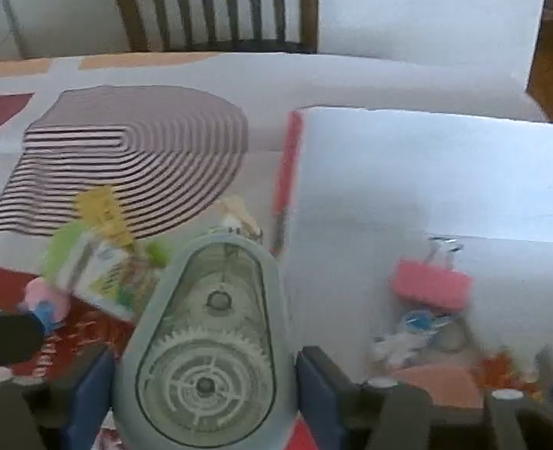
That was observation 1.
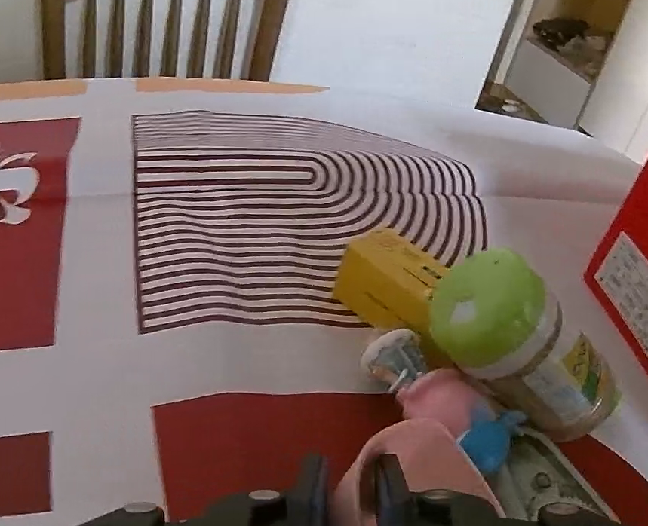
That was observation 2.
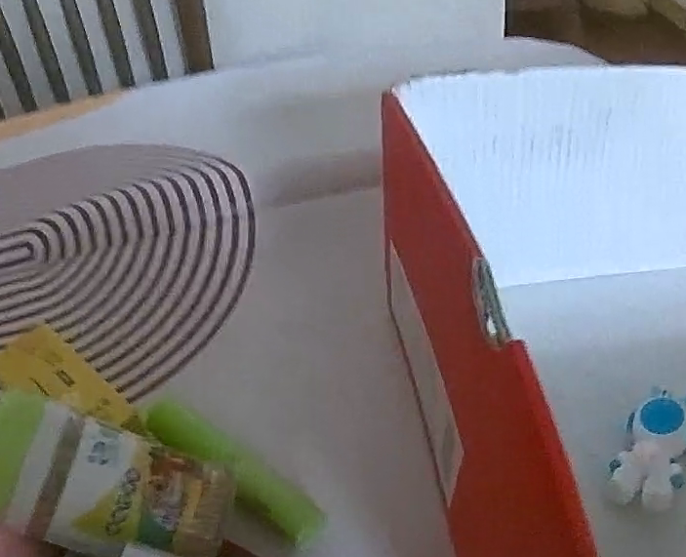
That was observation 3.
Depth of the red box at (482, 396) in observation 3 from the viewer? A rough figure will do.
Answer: 8 inches.
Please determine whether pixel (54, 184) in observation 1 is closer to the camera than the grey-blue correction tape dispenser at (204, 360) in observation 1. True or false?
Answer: False.
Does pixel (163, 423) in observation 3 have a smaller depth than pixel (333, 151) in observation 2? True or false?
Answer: True.
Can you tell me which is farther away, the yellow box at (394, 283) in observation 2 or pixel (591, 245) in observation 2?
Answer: Pixel (591, 245) in observation 2.
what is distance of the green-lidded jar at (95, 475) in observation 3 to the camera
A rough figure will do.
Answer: 8 inches.
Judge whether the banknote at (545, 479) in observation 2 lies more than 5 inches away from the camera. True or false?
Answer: True.
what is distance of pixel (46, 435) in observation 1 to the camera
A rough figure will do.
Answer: 3 inches.
